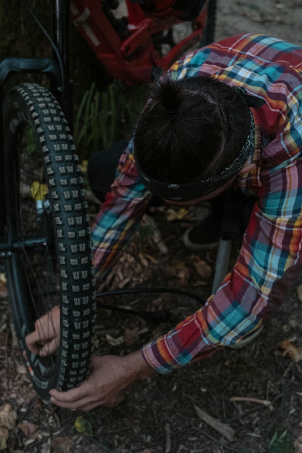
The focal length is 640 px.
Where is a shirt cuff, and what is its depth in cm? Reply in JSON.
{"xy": [162, 356], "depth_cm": 122.9}
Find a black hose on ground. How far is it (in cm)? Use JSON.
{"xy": [141, 313], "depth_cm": 154.4}
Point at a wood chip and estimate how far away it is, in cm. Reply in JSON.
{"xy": [216, 424], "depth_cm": 140.4}
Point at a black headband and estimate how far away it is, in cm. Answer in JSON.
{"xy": [210, 181], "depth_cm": 106.3}
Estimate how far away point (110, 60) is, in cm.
183.8
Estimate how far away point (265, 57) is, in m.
1.228
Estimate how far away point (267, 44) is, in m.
1.252
